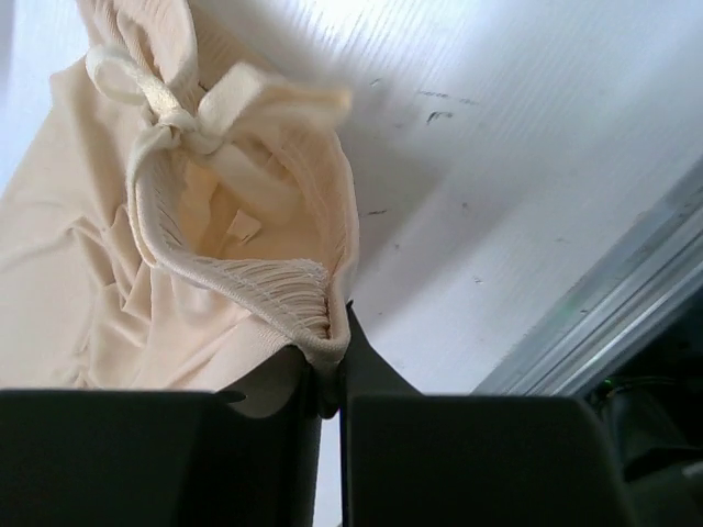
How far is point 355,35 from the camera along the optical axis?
0.768 feet

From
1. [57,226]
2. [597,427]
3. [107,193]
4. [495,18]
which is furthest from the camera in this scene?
[57,226]

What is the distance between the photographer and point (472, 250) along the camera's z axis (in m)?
0.270

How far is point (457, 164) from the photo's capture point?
24.9 cm

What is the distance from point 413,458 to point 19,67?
39.4 cm

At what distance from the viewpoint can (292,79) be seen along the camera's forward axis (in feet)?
0.832

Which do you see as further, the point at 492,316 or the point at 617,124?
the point at 492,316

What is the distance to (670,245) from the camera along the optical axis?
0.799 ft

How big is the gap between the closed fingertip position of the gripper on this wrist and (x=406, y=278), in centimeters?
14.8

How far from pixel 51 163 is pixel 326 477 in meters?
0.356

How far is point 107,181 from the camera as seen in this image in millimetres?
313

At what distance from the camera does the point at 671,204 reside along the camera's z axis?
0.231 m

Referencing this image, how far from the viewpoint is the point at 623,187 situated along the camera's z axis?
23.1 centimetres

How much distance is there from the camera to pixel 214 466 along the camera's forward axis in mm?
41

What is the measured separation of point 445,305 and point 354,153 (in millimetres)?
118

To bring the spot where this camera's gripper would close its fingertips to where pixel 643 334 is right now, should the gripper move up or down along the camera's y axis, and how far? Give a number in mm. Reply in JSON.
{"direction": "down", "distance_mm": 24}

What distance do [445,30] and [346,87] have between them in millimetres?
60

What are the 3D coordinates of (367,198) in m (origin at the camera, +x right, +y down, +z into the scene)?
(0.010, -0.046, 0.274)

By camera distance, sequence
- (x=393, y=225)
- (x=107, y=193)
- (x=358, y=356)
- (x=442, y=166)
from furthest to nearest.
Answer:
(x=107, y=193) > (x=393, y=225) > (x=442, y=166) > (x=358, y=356)

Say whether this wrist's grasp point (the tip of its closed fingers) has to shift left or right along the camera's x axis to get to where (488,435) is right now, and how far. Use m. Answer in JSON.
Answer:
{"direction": "right", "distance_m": 0.016}

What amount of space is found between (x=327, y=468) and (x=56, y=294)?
0.297 metres

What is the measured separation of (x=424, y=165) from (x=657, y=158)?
12.1 centimetres

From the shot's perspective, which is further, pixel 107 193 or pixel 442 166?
pixel 107 193

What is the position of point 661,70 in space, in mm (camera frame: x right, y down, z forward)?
(150, -96, 205)

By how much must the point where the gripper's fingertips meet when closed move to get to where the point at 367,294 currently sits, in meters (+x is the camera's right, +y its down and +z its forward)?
(0.017, 0.001, 0.155)

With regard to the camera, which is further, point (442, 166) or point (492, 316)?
point (492, 316)

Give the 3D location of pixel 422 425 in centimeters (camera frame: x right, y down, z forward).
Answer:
(0.5, 1.2, 3.2)
